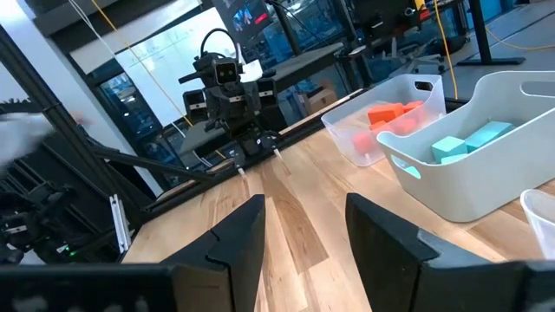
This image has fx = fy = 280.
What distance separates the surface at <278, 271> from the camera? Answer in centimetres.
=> 36
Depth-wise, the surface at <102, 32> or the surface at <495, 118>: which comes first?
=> surface at <495, 118>
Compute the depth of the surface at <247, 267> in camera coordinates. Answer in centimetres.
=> 7
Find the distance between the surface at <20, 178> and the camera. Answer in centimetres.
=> 221
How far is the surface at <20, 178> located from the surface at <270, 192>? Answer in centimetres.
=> 264
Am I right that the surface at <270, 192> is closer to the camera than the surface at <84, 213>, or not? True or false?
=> true
